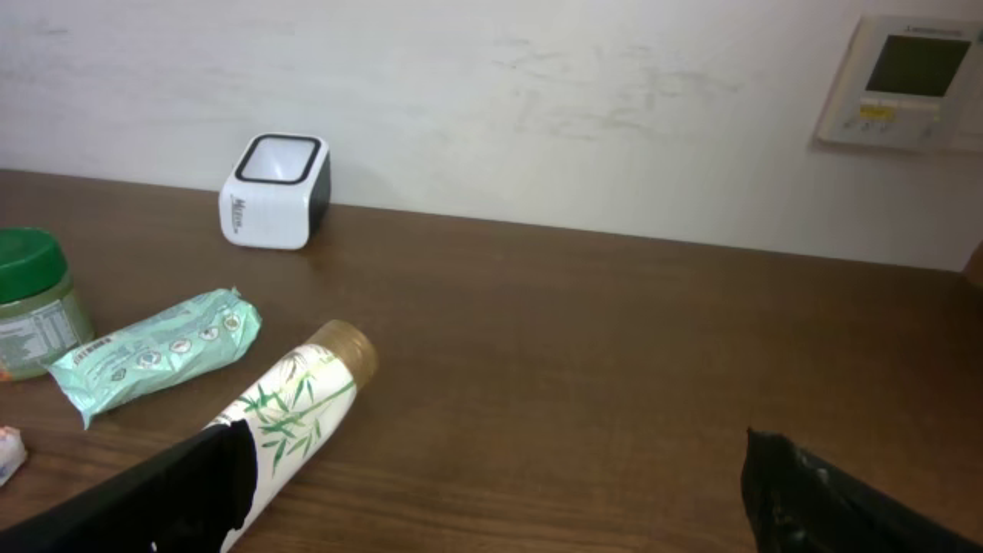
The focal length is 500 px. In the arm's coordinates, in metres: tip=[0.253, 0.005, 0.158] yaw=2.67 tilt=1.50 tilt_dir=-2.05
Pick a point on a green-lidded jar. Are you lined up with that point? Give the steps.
Green-lidded jar: pixel (46, 327)
Where the gripper would land if lowered vertically: below the image
Gap right in the image ≈ -0.280 m
Gap up in the image ≈ 0.196 m
Image right, in the arm's axes = (cos(yaw), sin(yaw)) = (cos(2.67), sin(2.67)) = (-0.891, 0.454)
Image up, in the arm's axes = (-sin(yaw), cos(yaw)) = (-0.454, -0.891)
Move = gap right × image right + gap up × image up = -0.280 × (-0.891, 0.454) + 0.196 × (-0.454, -0.891) = (0.160, -0.302) m
Target = tip + move = (0.253, 0.005) + (0.160, -0.302) = (0.413, -0.297) m
Length of the move = √(0.160² + (-0.302)²) = 0.342 m
Lined up (within 0.02 m)? 0.342 ≥ 0.02, so no
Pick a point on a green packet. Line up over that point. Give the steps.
Green packet: pixel (195, 337)
Where the gripper would land if lowered vertically: below the image
Gap right in the image ≈ -0.188 m
Gap up in the image ≈ 0.204 m
Image right, in the arm's axes = (cos(yaw), sin(yaw)) = (cos(2.67), sin(2.67)) = (-0.891, 0.454)
Image up, in the arm's axes = (-sin(yaw), cos(yaw)) = (-0.454, -0.891)
Move = gap right × image right + gap up × image up = -0.188 × (-0.891, 0.454) + 0.204 × (-0.454, -0.891) = (0.075, -0.267) m
Target = tip + move = (0.253, 0.005) + (0.075, -0.267) = (0.328, -0.262) m
Length of the move = √(0.075² + (-0.267)²) = 0.277 m
Lined up already (within 0.02 m)? 0.277 ≥ 0.02, so no
